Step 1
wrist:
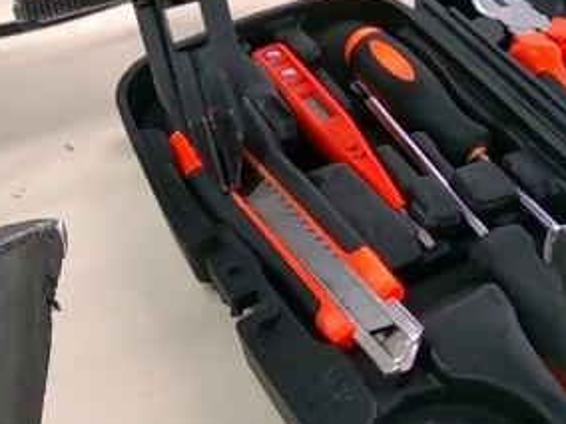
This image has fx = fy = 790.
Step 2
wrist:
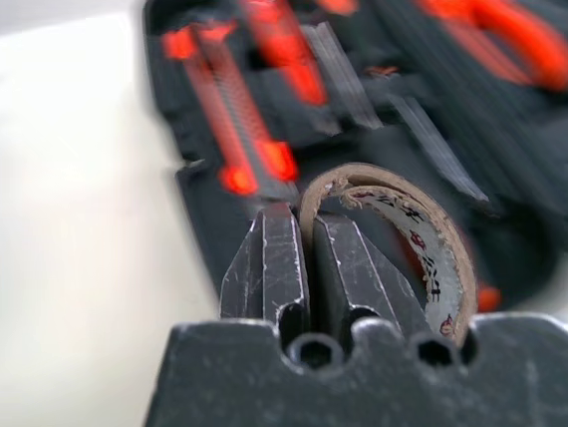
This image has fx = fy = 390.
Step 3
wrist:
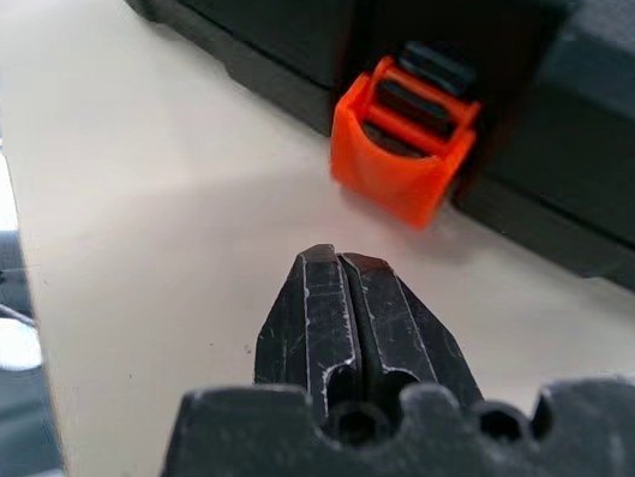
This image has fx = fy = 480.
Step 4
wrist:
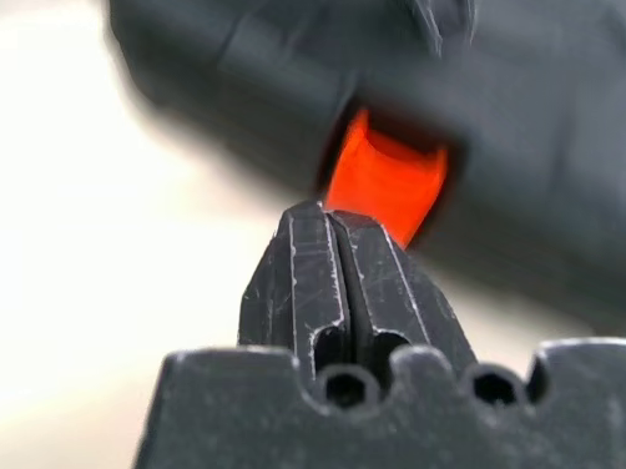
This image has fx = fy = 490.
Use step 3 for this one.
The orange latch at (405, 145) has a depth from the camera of 10.5 centimeters.
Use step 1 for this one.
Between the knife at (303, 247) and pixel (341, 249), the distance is 1.3 centimeters.
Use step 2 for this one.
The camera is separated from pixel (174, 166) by 21.0 centimeters.
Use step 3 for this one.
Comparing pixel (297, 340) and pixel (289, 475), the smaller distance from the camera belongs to pixel (289, 475).
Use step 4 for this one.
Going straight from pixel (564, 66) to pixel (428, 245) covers 6.1 centimeters.
